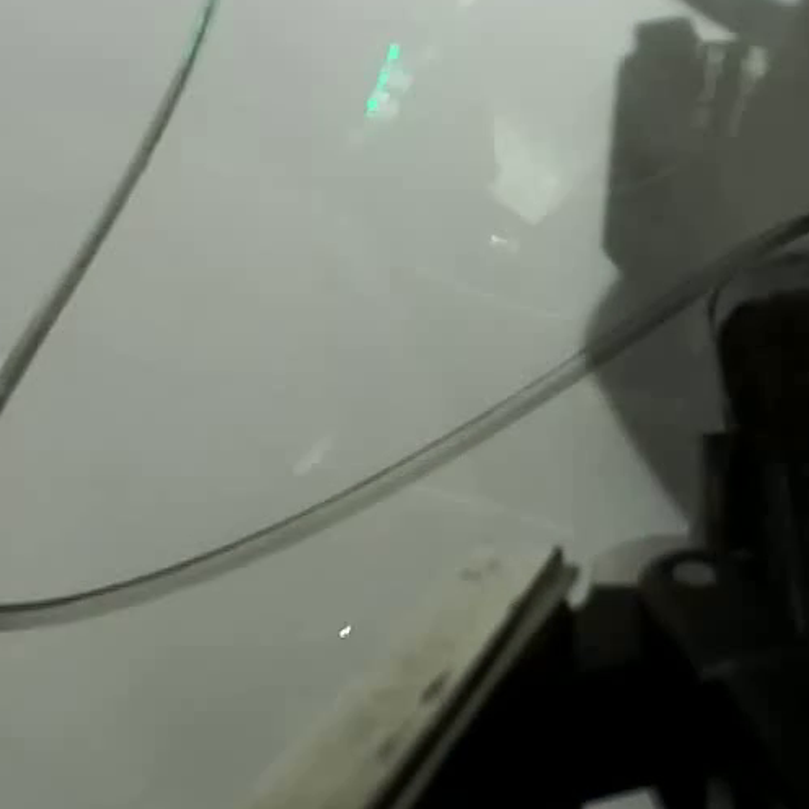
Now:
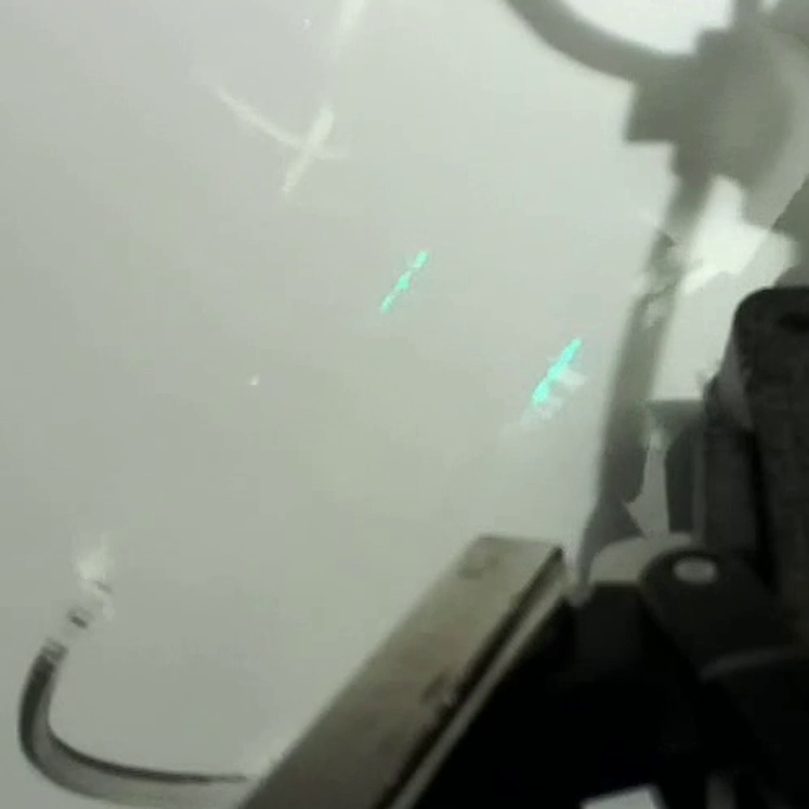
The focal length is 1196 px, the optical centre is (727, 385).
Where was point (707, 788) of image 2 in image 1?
on the gripper
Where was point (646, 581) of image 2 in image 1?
on the gripper
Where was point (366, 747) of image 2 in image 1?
on the gripper
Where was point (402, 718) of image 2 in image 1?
on the gripper
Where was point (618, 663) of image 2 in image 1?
on the gripper
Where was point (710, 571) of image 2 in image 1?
on the gripper
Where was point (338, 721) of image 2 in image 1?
on the gripper
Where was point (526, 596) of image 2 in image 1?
on the gripper
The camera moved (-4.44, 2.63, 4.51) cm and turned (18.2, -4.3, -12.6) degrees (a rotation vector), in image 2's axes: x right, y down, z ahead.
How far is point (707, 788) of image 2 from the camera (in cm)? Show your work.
Same point in image 1: it moves with the camera, so can't triangulate
Estimated depth ≈ 11.2 cm
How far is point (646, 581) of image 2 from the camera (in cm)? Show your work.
Same point in image 1: it moves with the camera, so can't triangulate
Estimated depth ≈ 12.2 cm
